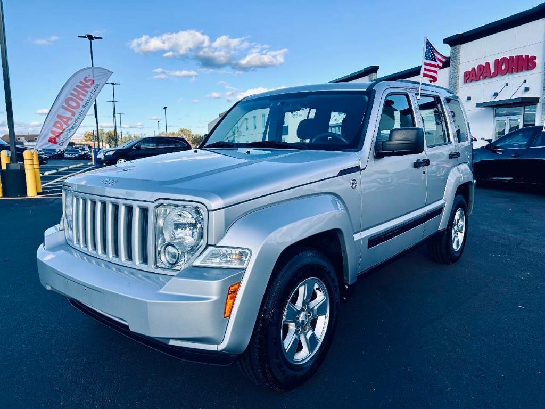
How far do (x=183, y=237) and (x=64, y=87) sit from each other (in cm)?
1306

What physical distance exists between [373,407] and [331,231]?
1.04 metres

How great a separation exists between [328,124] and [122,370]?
234 cm

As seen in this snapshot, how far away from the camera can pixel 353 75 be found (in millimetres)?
35656

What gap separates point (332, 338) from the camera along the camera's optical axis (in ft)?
8.95

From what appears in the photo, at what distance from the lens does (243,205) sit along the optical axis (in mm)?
2123

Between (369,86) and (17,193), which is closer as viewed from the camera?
(369,86)

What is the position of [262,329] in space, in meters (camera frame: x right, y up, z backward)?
(-0.05, -0.66, -2.16)

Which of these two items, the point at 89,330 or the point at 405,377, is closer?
the point at 405,377

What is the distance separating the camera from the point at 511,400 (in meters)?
2.36

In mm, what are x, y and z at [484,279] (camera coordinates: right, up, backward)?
(2253, -800, -4359)

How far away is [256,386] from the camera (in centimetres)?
254

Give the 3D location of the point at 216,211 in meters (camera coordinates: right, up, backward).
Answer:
(-0.27, -0.04, -2.02)

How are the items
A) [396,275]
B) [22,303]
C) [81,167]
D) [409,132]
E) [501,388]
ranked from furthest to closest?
[81,167], [396,275], [22,303], [409,132], [501,388]

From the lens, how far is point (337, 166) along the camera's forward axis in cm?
271

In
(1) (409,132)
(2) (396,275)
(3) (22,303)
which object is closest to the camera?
(1) (409,132)

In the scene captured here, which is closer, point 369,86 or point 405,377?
point 405,377

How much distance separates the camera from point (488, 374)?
2.62 m

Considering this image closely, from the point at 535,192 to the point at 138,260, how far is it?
11465mm

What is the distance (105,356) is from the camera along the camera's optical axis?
287 centimetres

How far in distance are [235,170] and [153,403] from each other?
1432 mm

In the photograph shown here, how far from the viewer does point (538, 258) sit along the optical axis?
510 cm

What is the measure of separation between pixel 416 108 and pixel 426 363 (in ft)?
7.51
